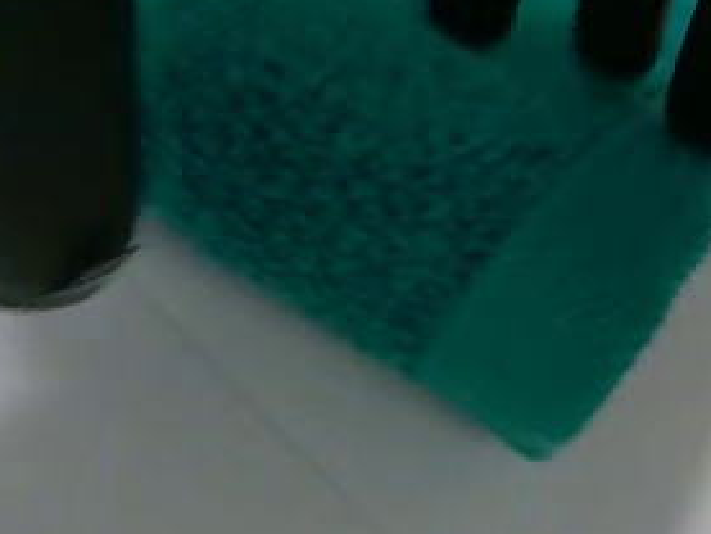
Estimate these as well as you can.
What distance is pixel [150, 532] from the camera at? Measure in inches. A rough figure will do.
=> The camera is 5 in from pixel [150, 532].
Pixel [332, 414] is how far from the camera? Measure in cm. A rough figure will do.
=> The camera is 13 cm from pixel [332, 414].
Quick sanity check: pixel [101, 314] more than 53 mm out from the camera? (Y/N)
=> Y
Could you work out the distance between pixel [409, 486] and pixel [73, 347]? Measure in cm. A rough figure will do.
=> Close to 4 cm.
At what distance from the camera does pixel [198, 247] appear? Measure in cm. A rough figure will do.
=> The camera is 14 cm from pixel [198, 247].
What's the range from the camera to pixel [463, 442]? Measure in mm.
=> Pixel [463, 442] sits about 137 mm away.
